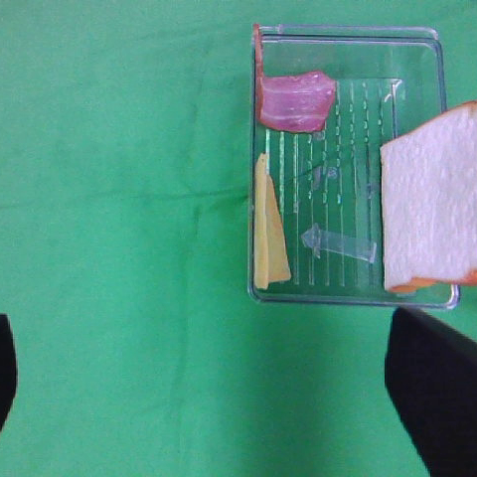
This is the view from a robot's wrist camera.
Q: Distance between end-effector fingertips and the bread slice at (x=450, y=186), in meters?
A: 0.231 metres.
